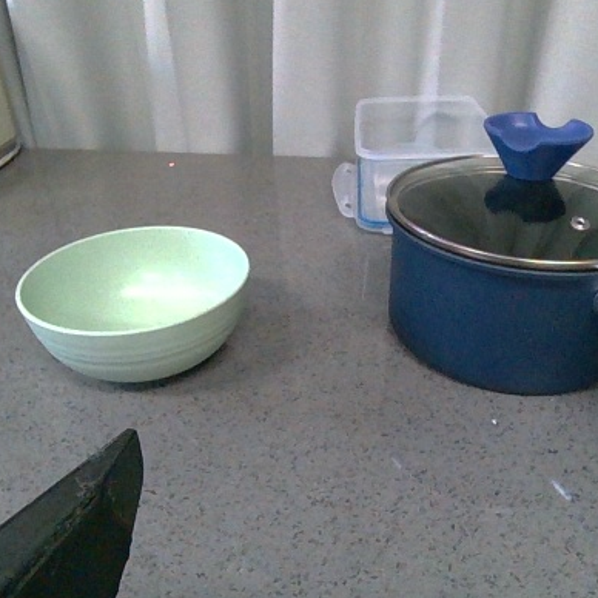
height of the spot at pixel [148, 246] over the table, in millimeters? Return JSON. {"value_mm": 45}
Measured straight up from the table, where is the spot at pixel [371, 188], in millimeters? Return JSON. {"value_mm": 41}
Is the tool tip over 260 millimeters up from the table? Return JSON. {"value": false}
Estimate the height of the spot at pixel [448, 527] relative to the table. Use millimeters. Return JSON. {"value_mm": 0}
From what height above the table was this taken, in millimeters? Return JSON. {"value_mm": 225}
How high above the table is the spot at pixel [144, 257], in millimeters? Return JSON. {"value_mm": 38}
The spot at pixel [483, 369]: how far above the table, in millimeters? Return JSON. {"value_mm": 17}
